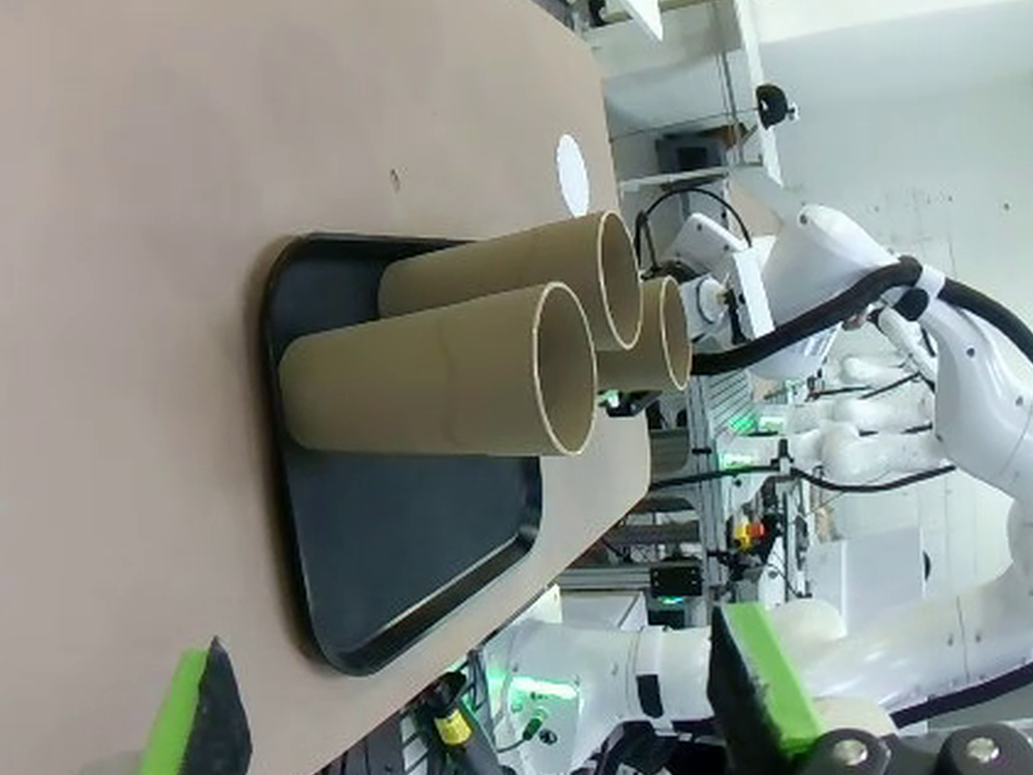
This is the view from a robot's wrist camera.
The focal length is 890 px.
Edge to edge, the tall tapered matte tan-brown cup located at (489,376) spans 7.2 cm.
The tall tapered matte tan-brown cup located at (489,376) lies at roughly 40.9 cm from the camera.
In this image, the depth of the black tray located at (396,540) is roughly 56.8 cm.
